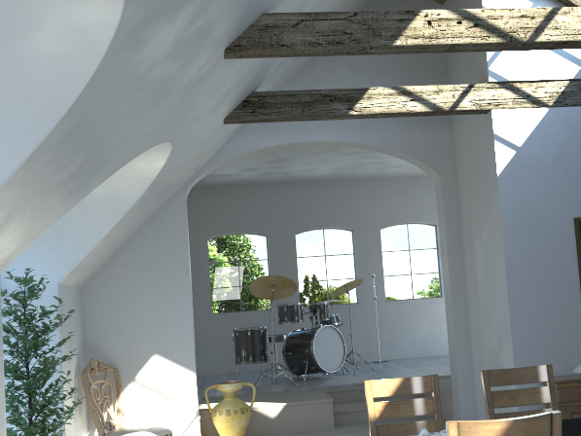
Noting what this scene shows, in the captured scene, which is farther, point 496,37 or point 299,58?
point 299,58

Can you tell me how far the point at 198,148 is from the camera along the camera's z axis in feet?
24.5

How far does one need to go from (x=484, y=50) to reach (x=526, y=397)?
7.51 ft

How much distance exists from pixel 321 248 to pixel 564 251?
6708 millimetres

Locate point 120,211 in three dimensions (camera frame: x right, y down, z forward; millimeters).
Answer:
(-1377, -50, 7141)

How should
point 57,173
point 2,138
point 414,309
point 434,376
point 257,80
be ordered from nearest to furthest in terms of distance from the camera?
point 2,138
point 57,173
point 434,376
point 257,80
point 414,309

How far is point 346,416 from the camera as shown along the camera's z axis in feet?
30.8

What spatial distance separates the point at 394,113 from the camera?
751 centimetres

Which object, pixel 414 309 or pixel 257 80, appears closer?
pixel 257 80

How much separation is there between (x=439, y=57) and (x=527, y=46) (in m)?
3.26

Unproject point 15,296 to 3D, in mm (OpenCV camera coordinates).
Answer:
(-1976, 566, 6384)

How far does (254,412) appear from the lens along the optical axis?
9072mm

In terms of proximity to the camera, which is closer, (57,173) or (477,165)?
(57,173)

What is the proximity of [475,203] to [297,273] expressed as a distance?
5856mm

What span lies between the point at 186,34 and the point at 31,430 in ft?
10.7

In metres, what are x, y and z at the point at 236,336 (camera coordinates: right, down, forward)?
(-0.71, 1.54, 11.33)

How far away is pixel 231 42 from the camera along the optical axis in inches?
212

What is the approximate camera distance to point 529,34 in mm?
5573

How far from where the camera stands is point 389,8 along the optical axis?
29.2 ft

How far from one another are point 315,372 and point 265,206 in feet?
11.0

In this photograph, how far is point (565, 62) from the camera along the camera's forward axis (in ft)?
25.1

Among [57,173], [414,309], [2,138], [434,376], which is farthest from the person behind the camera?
[414,309]

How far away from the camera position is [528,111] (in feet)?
24.8
